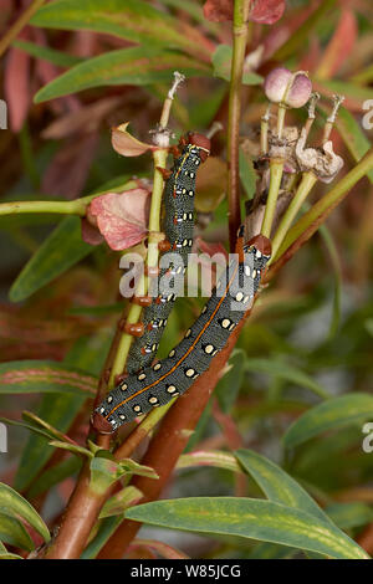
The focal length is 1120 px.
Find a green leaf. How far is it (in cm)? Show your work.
Pixel: (122, 71)
Edges: (36, 93), (205, 65)
Apparent size = √((205 - 36)² + (93 - 65)²) = 171 px
Actual size ≈ 5.0 cm
Depth = focal length × actual size / apparent size = 1120 × 5.0 / 171 = 32.7 cm
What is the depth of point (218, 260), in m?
0.258
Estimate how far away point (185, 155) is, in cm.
24.9
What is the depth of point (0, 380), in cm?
28.0
